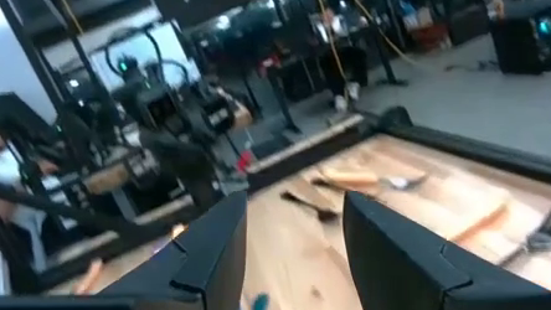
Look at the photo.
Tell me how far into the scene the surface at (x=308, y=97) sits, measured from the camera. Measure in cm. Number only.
418.2
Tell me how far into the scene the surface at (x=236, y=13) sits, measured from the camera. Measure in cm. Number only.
384.8
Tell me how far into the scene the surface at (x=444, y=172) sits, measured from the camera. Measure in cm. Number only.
50.3
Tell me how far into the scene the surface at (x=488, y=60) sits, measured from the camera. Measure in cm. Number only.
342.9
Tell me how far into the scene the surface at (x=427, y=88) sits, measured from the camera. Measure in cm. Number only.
346.0
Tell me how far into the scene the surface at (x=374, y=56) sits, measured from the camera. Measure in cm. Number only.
426.4
